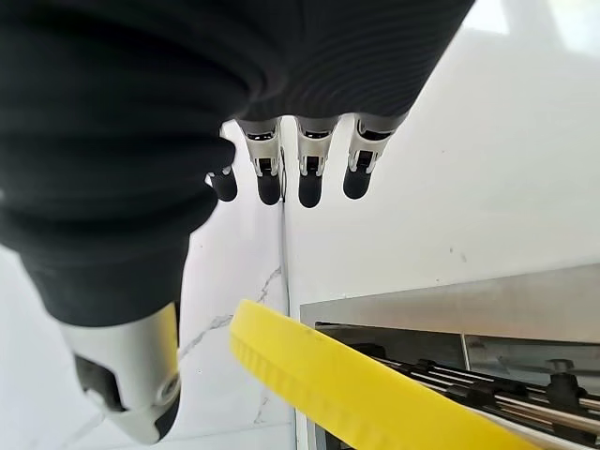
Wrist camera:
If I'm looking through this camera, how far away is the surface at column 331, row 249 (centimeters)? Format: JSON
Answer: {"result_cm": 34.7}
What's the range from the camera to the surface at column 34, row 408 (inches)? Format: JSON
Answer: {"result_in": 15.4}
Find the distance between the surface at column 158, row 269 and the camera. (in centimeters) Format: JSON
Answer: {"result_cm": 6.0}
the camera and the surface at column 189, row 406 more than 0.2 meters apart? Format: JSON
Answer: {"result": true}
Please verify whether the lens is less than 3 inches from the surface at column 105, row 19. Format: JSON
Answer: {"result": true}
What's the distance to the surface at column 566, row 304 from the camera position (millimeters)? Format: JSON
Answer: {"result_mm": 114}
